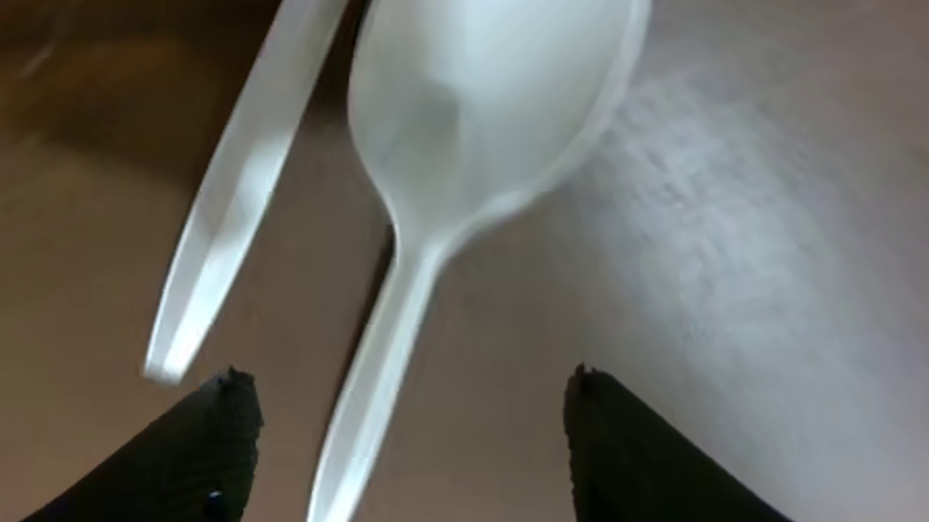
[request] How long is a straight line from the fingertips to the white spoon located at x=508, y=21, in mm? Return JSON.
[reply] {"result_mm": 56}
